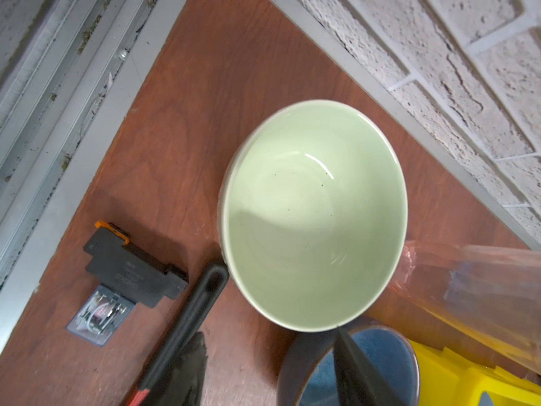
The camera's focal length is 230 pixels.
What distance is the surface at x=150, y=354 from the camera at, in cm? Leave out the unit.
19.1
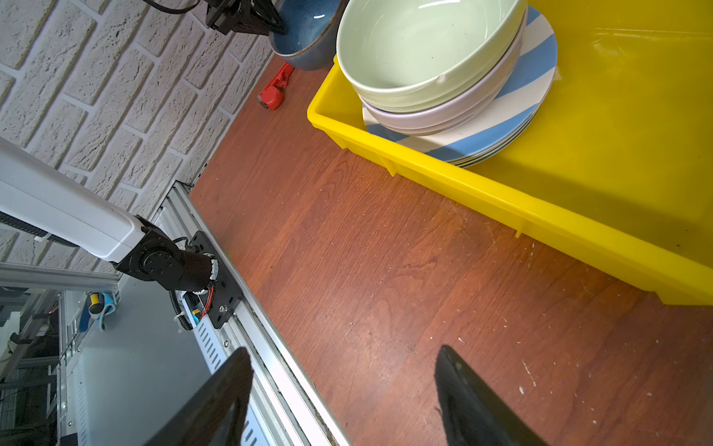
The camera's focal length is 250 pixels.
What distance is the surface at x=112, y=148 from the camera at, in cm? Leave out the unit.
54.5
